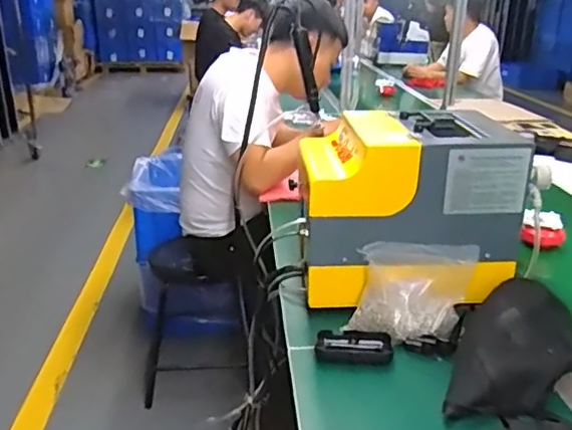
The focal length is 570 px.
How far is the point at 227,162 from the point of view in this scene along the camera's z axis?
56.83 inches

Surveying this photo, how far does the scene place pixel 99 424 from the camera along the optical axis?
161.5 centimetres

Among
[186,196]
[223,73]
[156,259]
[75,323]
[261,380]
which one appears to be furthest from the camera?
[75,323]

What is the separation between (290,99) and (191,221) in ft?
1.412

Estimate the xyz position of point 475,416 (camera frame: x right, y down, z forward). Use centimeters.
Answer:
(22.9, 24.3, 68.8)

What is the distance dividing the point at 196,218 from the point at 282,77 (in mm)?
446

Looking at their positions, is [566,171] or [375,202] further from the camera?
[566,171]

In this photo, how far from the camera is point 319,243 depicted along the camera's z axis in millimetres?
870

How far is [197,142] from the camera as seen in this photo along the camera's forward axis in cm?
146.5

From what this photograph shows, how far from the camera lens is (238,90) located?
4.496 feet

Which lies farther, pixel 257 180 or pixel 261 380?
pixel 257 180

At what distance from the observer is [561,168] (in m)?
1.532

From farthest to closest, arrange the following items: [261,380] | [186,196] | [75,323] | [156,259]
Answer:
[75,323], [156,259], [186,196], [261,380]

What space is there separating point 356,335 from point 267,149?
25.75 inches

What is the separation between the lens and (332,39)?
1511 mm

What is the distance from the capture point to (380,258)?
0.844m

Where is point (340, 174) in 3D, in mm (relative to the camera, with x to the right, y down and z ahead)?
(79, -58, 817)

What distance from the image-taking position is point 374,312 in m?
0.830

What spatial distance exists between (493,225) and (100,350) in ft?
5.072

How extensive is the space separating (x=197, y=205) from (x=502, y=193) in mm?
909

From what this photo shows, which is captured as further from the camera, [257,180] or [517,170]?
[257,180]

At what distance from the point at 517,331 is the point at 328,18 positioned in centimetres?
94.5

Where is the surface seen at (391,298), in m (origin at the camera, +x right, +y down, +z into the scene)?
(0.155, 0.123, 0.832)
